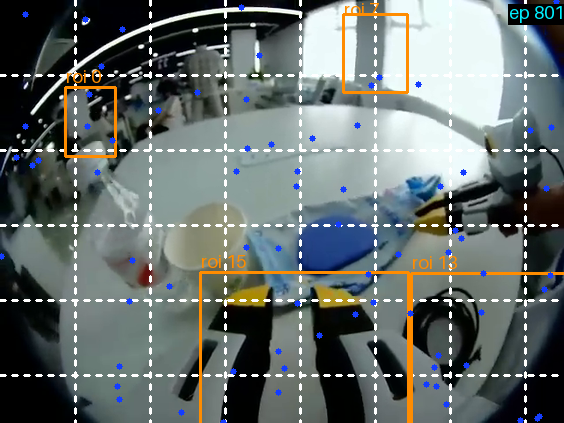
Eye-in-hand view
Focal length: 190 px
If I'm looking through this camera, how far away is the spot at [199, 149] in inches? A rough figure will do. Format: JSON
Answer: {"value_in": 19}
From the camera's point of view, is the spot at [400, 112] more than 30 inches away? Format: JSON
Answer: {"value": true}
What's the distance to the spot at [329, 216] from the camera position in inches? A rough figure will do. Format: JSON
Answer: {"value_in": 10}
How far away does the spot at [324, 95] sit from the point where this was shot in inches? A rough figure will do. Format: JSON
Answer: {"value_in": 82}
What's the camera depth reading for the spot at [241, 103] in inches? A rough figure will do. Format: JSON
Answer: {"value_in": 101}
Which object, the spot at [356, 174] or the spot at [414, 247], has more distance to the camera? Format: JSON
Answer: {"value": "spot at [356, 174]"}
